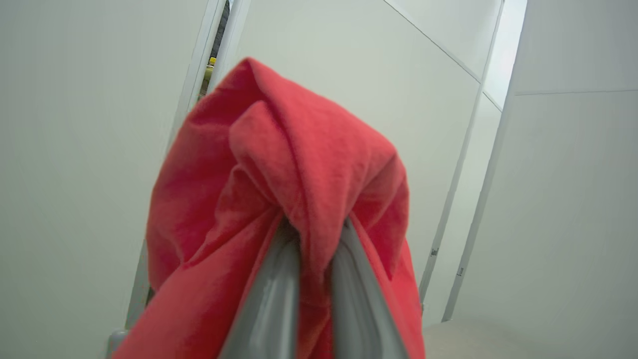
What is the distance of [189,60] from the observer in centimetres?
48.9

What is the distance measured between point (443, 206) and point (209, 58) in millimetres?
1062

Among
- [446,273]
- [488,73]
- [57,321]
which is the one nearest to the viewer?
[57,321]

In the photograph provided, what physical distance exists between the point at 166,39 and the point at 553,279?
123.2 centimetres

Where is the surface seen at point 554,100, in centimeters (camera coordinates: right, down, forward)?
(81.4, -26.4, 79.7)

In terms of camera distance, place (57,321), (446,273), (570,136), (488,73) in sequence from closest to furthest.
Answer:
(57,321) < (570,136) < (488,73) < (446,273)

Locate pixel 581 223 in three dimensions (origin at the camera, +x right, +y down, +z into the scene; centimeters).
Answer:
(80.6, 14.0, 69.8)

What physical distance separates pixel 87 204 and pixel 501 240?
3.867 ft

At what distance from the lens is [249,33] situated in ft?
1.727

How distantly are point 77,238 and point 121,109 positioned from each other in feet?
0.842

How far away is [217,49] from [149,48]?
12.4cm

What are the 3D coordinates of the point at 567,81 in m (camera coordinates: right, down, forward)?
(0.847, -0.325, 0.773)

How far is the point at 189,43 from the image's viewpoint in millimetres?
484

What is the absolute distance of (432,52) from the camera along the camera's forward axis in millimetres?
858

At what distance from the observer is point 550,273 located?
74.3cm

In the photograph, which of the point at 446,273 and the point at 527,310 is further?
the point at 446,273

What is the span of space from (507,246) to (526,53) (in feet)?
2.373

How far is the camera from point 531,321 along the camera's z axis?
0.755 m

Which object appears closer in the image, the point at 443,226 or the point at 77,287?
the point at 77,287

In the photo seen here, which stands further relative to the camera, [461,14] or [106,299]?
[461,14]

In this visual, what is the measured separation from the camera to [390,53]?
2.460ft

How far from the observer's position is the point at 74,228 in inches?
17.10

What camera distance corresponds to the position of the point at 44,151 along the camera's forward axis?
39.2 cm
